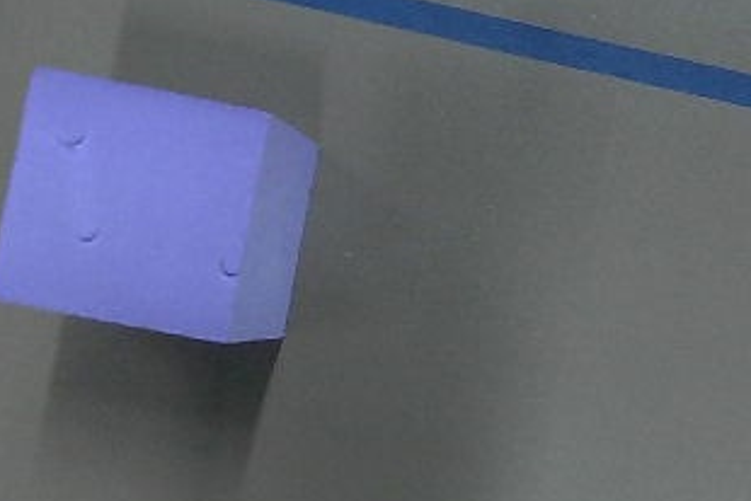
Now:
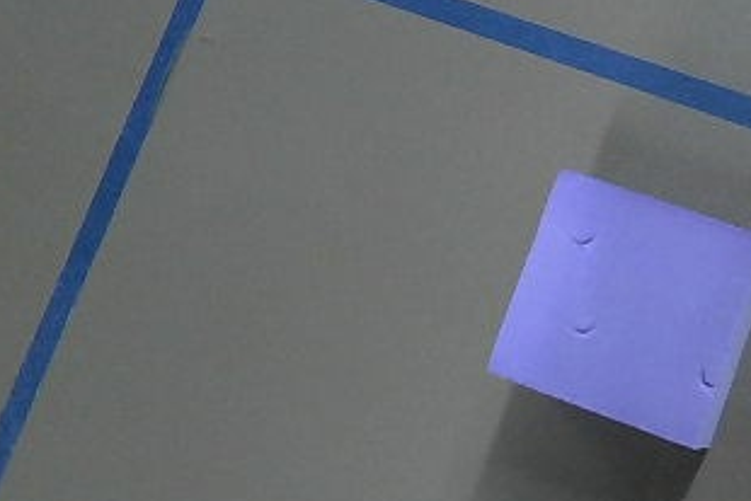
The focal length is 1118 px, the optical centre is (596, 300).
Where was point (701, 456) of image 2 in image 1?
[269, 348]
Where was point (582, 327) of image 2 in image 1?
[86, 235]
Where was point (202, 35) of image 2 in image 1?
out of view
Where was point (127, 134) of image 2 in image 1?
out of view
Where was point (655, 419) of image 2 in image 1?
[179, 319]
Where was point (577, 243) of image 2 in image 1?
[66, 145]
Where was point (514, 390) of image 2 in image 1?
[67, 313]
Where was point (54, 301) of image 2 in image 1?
out of view
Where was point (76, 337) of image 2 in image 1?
out of view
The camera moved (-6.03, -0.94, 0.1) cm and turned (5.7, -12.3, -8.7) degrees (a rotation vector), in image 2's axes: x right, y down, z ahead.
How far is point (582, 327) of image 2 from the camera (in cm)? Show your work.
Same point in image 1: (86, 235)
Lens distortion: small
With the camera's turn undone = (86, 235) rotated by (-5.7, 12.3, 8.7) degrees = (361, 293)
Parallax in x = 361 - 582 = -221 px
Pixels from centre = 361 - 596 = -235 px
Depth = (focal length * move right - pixels from centre * move ahead) / parallax = (1118 * (-6.03) - (-235) * 0.1) / (-221) = (-6741.54 - (-23.5)) / (-221) = -6718.04 / (-221) = 30.4 cm
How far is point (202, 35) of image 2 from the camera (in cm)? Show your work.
Same point in image 1: out of view, so can't triangulate
Depth by eye ≈ 39.8 cm
